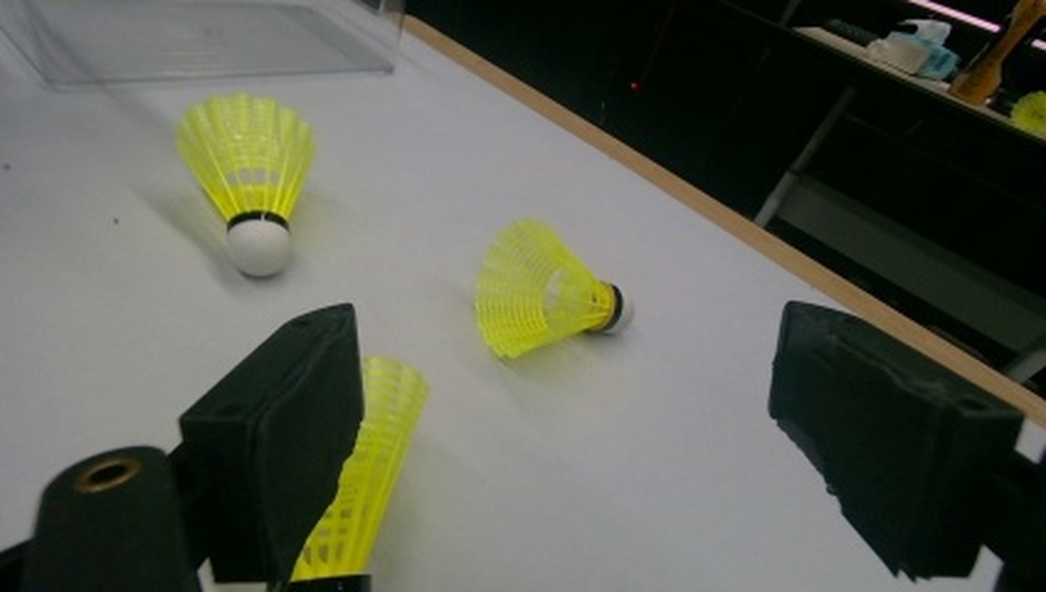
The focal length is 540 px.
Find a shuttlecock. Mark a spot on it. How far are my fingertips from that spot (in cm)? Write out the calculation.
Where the fingertips would meet: pixel (564, 327), depth ≈ 11.2 cm
Shuttlecock: pixel (245, 136), depth ≈ 25.2 cm
Forward = object depth − fingertip depth = 25.2 − 11.2 = 14.0 cm
Right of the fingertips ≈ -14.0 cm
Down from the fingertips ≈ -8.2 cm
Straight-line distance = √(forward² + right² + down²) = √(14.0² + (-14.0)² + (-8.2)²) = 21.4 cm
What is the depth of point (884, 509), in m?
0.071
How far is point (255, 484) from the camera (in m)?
0.061
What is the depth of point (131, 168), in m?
0.279
